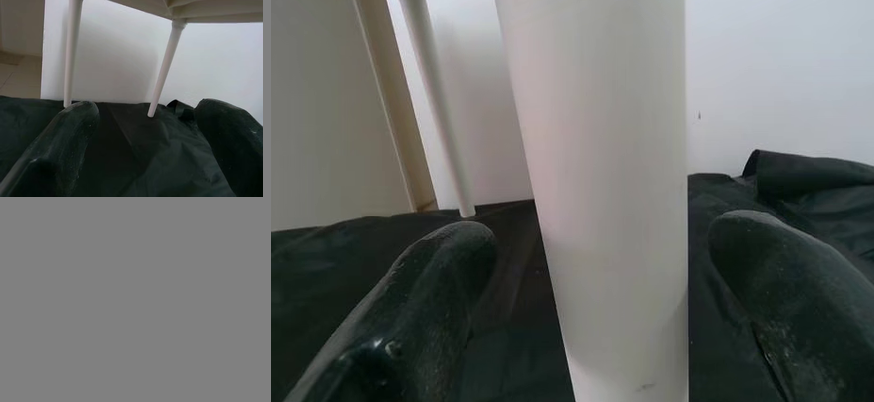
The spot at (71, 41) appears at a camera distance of thirty-five centimetres.
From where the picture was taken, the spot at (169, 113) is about seventy-eight centimetres away.
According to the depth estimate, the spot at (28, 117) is forty-nine centimetres from the camera.
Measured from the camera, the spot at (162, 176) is forty-two centimetres away.
